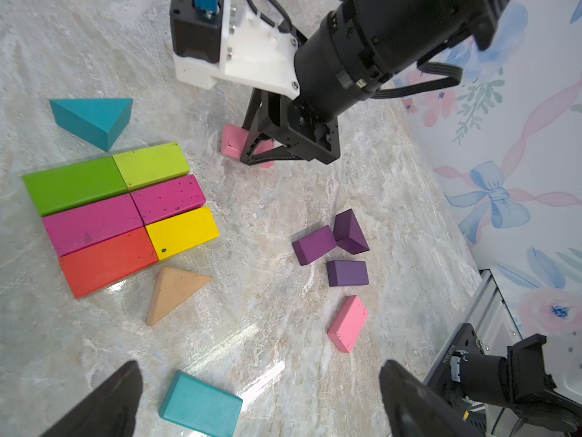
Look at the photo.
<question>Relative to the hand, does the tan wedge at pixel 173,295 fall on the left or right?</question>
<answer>From what I can see, left.</answer>
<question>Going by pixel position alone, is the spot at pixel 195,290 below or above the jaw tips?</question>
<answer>The spot at pixel 195,290 appears above the jaw tips in the photo.</answer>
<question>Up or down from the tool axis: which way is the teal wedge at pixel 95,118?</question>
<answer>Move the gripper up.</answer>
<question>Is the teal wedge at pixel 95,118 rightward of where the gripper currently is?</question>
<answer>no</answer>
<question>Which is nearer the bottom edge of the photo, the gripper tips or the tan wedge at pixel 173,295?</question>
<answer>The gripper tips are closer to the bottom edge than the tan wedge at pixel 173,295.</answer>
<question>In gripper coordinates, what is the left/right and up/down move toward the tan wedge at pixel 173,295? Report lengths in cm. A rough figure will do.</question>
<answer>It's 7 cm left and 4 cm down.</answer>
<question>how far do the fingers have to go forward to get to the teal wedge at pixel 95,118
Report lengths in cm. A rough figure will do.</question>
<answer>15 cm.</answer>
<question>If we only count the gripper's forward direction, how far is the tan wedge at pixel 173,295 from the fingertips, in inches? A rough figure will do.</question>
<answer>Looks like 3 in.</answer>
